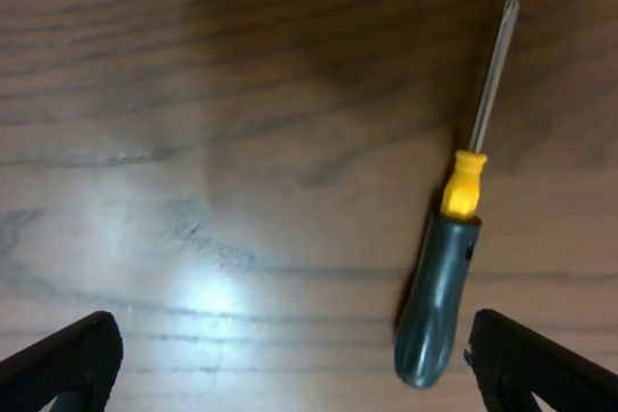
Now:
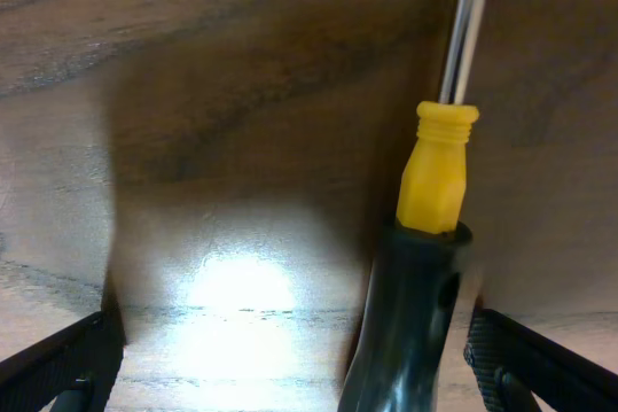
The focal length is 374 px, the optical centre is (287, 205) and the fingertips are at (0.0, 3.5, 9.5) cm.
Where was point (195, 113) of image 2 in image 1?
[333, 150]
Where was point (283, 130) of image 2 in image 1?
[381, 161]
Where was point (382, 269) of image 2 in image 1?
[431, 235]
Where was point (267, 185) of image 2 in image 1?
[370, 191]
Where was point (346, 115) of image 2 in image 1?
[415, 154]
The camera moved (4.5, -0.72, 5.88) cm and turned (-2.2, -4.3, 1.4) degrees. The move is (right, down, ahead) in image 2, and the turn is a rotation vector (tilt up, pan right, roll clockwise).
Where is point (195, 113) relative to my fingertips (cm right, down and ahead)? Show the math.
Same point in image 1: (333, 150)
Lens distortion: small
Corrected for the turn = (333, 150) rotated by (2.2, 4.3, -1.4) degrees = (361, 133)
Disparity in x = 361 - 195 = 166 px
Pixels from centre = 361 - 287 = 74 px
Depth = (focal length * move right - pixels from centre * move ahead) / disparity = (374 * 4.5 - 74 * 5.88) / 166 = (1683 - 435.12) / 166 = 1247.88 / 166 = 7.5 cm
Right of the camera = (x - centre x) * depth / focal length = (195 - 287) * 7.5 / 374 = -1.8 cm
Down from the camera = (y - centre y) * depth / focal length = (113 - 205) * 7.5 / 374 = -1.8 cm
Offset = (right, down, depth) - fingertips = (-1.8, -1.8, 7.5) - (0.0, 3.5, 9.5) = (-1.8, -5.3, -2.0) cm
Would the fingertips close on that exact spot? no
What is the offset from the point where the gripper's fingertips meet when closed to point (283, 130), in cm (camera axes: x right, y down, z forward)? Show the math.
Same point in image 1: (381, 161)
Lens distortion: small
Corrected for the turn = (381, 161) rotated by (2.2, 4.3, -1.4) degrees = (411, 143)
Disparity in x = 411 - 283 = 128 px
Pixels from centre = 411 - 287 = 124 px
Depth = (focal length * move right - pixels from centre * move ahead) / disparity = (374 * 4.5 - 124 * 5.88) / 128 = (1683 - 729.12) / 128 = 953.88 / 128 = 7.5 cm
Right of the camera = (x - centre x) * depth / focal length = (283 - 287) * 7.5 / 374 = -0.1 cm
Down from the camera = (y - centre y) * depth / focal length = (130 - 205) * 7.5 / 374 = -1.5 cm
Offset = (right, down, depth) - fingertips = (-0.1, -1.5, 7.5) - (0.0, 3.5, 9.5) = (-0.1, -5.0, -2.0) cm
Would the fingertips close on that exact spot? no
